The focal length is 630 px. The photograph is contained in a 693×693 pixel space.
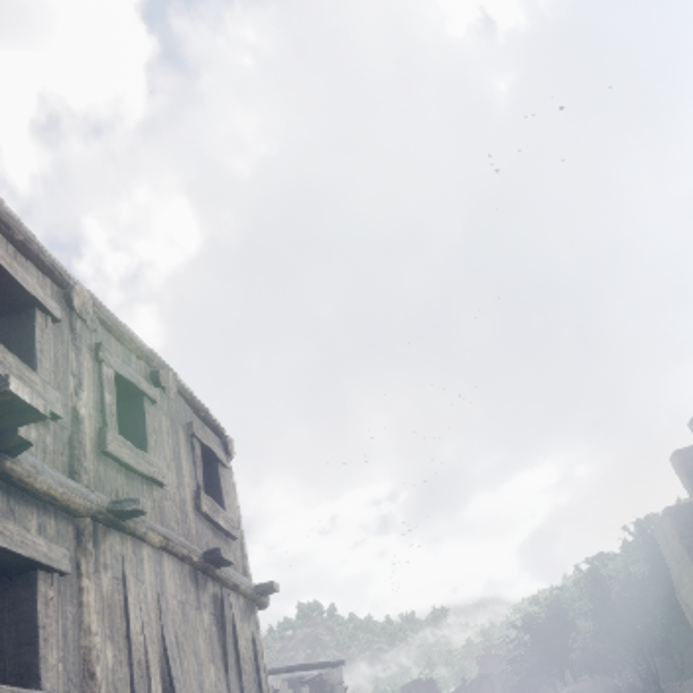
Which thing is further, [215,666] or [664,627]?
[664,627]

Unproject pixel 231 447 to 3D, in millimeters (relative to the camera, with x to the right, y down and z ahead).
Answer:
(-1970, 1792, 11195)

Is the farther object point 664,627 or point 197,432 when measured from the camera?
point 664,627

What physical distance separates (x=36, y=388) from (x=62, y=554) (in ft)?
4.99

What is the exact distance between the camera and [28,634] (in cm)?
484

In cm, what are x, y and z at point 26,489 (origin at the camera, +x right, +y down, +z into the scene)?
(-259, 117, 534)

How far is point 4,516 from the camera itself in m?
5.05

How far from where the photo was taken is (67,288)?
748cm

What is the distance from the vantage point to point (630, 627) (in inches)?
2027

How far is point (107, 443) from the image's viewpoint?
22.7 ft

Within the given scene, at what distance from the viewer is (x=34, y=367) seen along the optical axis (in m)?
6.20

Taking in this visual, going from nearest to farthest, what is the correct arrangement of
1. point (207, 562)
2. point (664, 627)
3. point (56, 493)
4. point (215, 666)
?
point (56, 493) < point (215, 666) < point (207, 562) < point (664, 627)

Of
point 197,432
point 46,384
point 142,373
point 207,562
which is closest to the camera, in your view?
point 46,384

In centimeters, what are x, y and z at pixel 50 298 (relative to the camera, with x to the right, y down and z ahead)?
(-310, -50, 690)

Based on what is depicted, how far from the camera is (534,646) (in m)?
70.1

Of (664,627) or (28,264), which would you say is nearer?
(28,264)

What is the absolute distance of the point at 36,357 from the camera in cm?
626

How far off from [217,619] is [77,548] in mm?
3065

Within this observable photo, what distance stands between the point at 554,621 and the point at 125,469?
2968 inches

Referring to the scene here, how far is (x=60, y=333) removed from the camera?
6989 mm

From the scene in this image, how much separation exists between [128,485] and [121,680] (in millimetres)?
2140

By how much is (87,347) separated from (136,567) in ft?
8.39

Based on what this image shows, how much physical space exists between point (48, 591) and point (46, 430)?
1.55m
